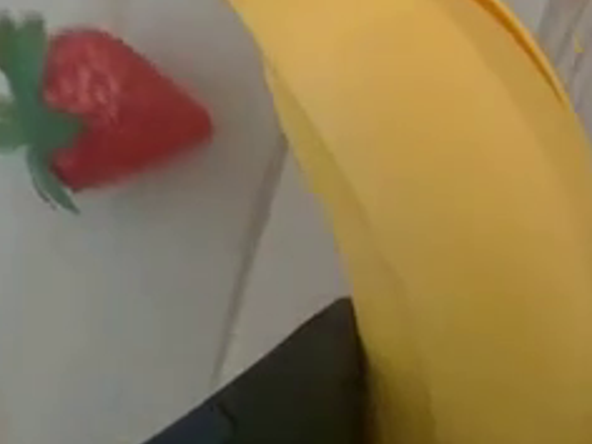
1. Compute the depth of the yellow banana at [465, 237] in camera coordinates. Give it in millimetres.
82 mm
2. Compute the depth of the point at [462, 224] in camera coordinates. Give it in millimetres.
82 mm
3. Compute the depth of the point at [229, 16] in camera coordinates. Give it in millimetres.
178 mm
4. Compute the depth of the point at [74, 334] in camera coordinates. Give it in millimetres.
190 mm
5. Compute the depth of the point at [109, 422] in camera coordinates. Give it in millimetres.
189 mm
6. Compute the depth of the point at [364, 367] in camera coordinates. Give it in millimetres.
91 mm
